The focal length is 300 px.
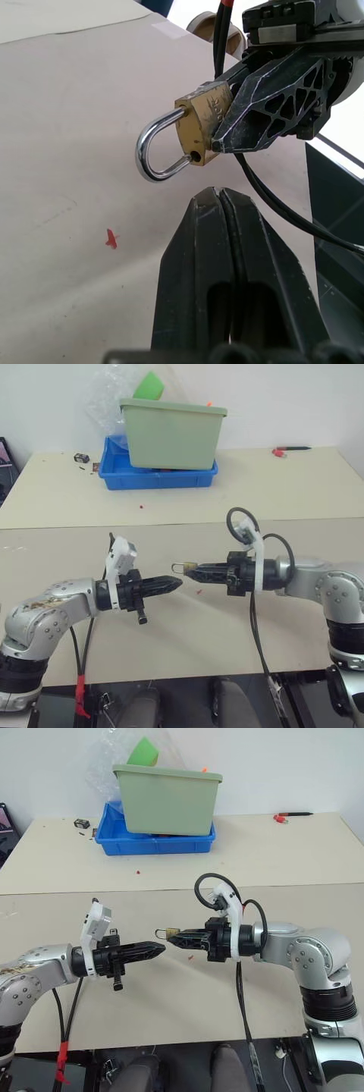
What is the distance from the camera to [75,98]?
0.987ft

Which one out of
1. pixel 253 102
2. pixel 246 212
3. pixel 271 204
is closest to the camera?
pixel 246 212

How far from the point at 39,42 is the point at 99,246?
283 mm

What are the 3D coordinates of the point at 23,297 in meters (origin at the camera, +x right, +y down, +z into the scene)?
(-0.083, 0.060, 0.158)

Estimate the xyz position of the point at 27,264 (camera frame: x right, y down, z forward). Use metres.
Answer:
(-0.087, 0.047, 0.170)

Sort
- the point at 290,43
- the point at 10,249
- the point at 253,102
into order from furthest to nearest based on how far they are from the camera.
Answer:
1. the point at 10,249
2. the point at 290,43
3. the point at 253,102

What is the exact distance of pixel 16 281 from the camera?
0.162 metres

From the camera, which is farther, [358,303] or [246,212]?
[358,303]

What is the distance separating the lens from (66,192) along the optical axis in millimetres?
216

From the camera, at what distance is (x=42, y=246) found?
7.14 inches

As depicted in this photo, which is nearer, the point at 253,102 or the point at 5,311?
the point at 253,102

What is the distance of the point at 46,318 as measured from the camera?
15.6 centimetres

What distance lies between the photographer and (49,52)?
347 millimetres

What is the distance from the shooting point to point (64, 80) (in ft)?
1.035

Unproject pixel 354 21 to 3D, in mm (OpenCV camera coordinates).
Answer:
(68, -63, 114)

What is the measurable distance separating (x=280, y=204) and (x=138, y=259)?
12.0cm

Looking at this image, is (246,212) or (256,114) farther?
(256,114)

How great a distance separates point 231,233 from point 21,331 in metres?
0.133

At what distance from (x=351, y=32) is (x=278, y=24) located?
0.030 meters

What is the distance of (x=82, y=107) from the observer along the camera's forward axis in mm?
294

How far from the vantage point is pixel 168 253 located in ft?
0.231

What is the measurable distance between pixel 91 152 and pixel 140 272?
0.113 m
